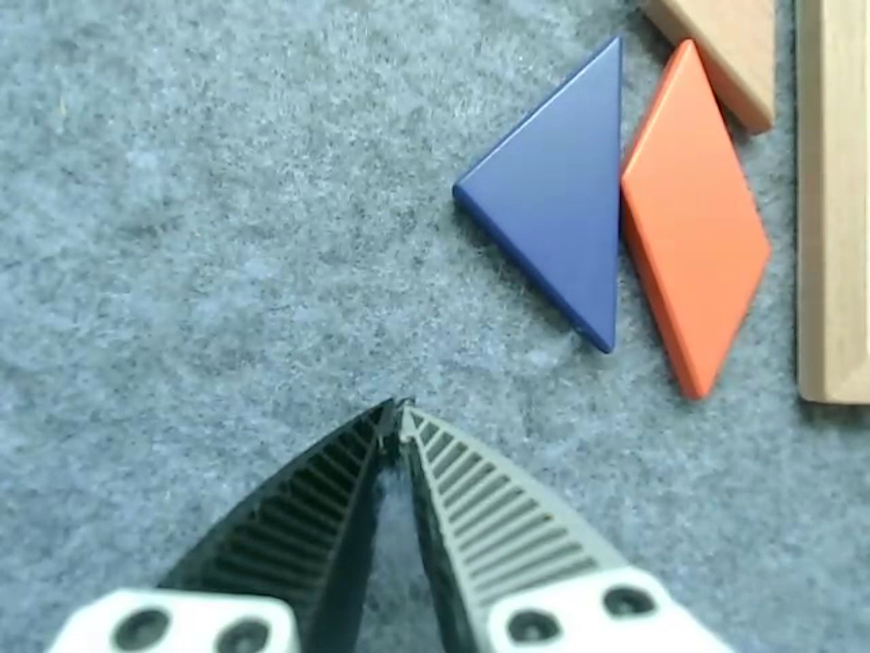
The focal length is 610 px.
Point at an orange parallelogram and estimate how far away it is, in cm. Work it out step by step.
Pixel: (693, 226)
Opposite edges: (627, 242), (754, 197)
Span in pixels = √((754 − 627)² + (242 − 197)²) = 135 px
Real span ≈ 2.7 cm
Depth = focal length × real span ÷ span in pixels = 610 × 2.7 ÷ 135 = 12.2 cm
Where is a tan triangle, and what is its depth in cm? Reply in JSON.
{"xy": [727, 41], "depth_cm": 12.7}
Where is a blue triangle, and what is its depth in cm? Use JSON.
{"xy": [558, 218], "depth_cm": 12.5}
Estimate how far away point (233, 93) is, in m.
0.13
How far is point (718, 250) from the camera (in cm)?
12.7
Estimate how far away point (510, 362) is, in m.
0.13
